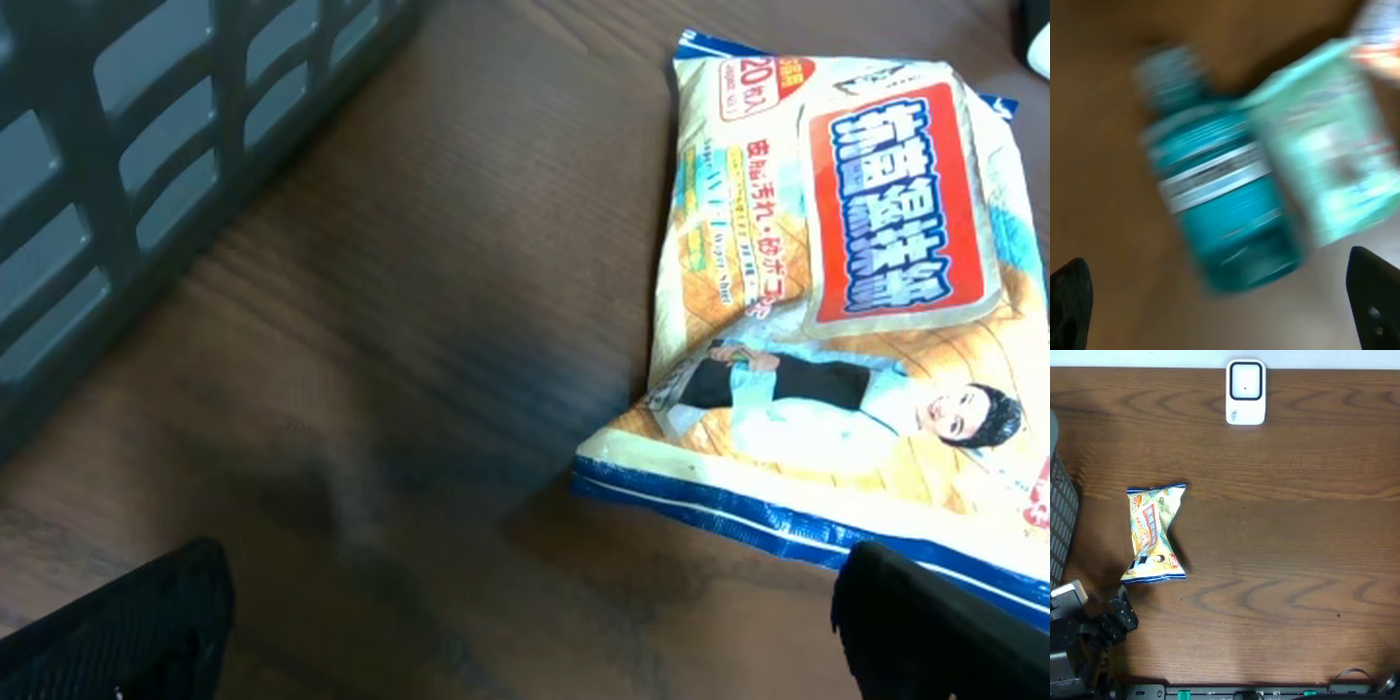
The approach depth from the fingertips to the bottle located at (1219, 197) is about 0.13 m.
Measured sideways from the fingers, the position of the green packet located at (1335, 158) is 0.08 m right.
The forward distance from the fingertips along the gripper's axis to the green packet located at (1335, 158) is 0.13 m.
